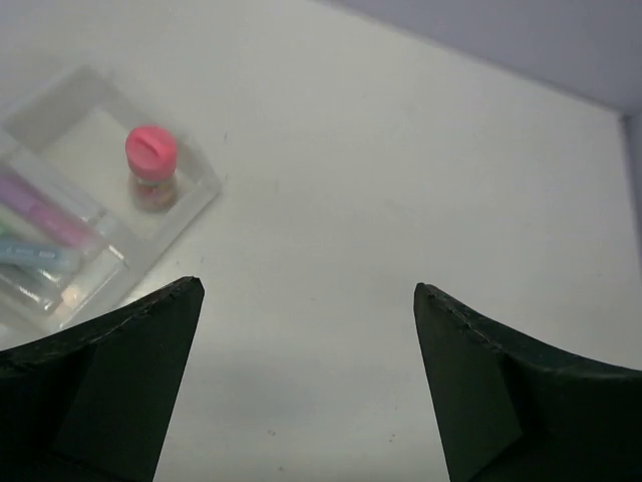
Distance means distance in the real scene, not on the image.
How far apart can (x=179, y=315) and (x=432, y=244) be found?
0.50m

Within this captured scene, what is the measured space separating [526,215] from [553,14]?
0.32 metres

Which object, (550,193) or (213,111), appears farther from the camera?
(550,193)

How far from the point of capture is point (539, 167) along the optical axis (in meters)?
0.71

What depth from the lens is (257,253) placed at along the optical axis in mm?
485

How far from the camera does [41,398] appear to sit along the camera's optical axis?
6.6 centimetres

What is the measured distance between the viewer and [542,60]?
0.71m

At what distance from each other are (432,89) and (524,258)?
0.32 m

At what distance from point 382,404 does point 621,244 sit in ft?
1.94

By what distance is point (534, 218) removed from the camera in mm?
675

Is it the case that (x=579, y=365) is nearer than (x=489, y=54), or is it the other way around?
(x=579, y=365)

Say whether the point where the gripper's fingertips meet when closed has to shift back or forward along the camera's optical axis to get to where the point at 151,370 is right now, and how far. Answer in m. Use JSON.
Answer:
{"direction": "back", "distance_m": 0.040}

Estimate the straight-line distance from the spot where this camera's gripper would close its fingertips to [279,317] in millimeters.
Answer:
339

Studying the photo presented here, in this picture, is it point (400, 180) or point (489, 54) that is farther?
point (489, 54)

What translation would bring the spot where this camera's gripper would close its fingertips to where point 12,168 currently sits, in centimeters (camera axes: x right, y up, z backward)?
(-26.4, 8.3, -19.1)

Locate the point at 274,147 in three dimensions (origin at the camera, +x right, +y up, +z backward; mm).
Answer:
(-62, 130, -525)

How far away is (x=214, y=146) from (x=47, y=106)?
0.576 feet

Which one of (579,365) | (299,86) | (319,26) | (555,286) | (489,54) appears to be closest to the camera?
(579,365)

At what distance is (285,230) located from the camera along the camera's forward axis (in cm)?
50.5

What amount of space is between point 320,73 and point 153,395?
1.821 feet

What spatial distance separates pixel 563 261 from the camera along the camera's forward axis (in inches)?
26.68

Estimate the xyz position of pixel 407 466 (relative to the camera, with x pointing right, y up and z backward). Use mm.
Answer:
(110, -281, -496)

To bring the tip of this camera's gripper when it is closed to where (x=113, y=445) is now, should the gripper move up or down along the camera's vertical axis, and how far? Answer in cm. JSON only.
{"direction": "down", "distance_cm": 3.0}

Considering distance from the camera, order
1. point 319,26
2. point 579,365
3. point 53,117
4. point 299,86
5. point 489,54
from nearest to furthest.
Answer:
point 579,365, point 53,117, point 299,86, point 319,26, point 489,54

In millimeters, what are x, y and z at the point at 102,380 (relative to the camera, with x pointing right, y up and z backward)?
(-47, -29, -85)

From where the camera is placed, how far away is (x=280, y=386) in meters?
0.46

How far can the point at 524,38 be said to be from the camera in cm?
66.2
